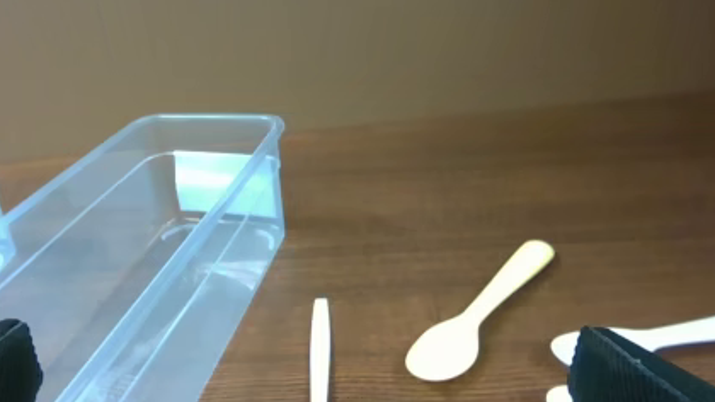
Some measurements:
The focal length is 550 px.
Estimate how much forward motion is left before the fingertips draw level with the container at [125, 266].
(A) 86.8 cm (B) 15.6 cm (C) 49.0 cm (D) 27.6 cm
(D)
The gripper needs to line up with the container at [125, 266]; what side-to-side move does that take?
(A) 13.9 cm to the left (B) 13.9 cm to the right
(A)
